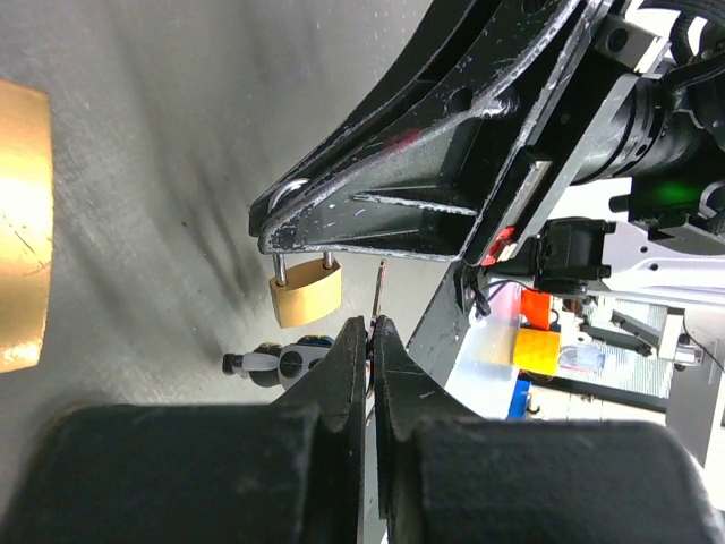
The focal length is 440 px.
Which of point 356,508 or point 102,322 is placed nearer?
point 356,508

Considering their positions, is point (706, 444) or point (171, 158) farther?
point (706, 444)

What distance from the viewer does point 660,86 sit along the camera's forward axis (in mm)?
174

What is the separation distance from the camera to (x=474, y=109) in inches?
5.23

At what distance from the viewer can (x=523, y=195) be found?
0.16 metres

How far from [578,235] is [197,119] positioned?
1.395ft

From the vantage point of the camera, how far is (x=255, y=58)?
0.18 m

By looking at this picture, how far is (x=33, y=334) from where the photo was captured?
0.342 ft

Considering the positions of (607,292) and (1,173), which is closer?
(1,173)

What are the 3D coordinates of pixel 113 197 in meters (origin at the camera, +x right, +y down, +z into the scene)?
(-0.078, -0.023, 0.135)

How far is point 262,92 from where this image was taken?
0.19 metres

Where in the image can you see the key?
(378,289)

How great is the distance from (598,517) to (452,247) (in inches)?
5.99

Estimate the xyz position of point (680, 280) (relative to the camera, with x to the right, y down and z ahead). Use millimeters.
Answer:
(295, 7, 415)

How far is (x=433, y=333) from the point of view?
43.5 cm

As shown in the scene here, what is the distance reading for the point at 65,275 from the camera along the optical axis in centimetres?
12.5

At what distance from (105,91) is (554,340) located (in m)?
0.91

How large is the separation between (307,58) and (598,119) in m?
0.14
